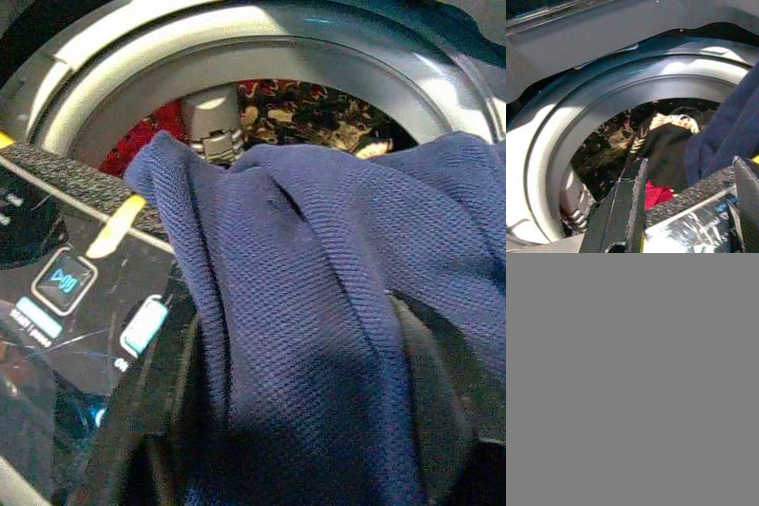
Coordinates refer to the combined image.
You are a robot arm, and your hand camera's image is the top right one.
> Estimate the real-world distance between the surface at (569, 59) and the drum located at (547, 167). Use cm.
Looks like 14.5 cm.
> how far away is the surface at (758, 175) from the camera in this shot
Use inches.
Its depth is about 3.3 in.
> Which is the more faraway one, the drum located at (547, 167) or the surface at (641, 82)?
The surface at (641, 82), by depth.
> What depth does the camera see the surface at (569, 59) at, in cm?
The camera is 34.6 cm from the surface at (569, 59).
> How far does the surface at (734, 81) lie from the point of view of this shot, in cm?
Roughly 40.9 cm.
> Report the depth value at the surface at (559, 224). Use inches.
The depth is 13.4 in.
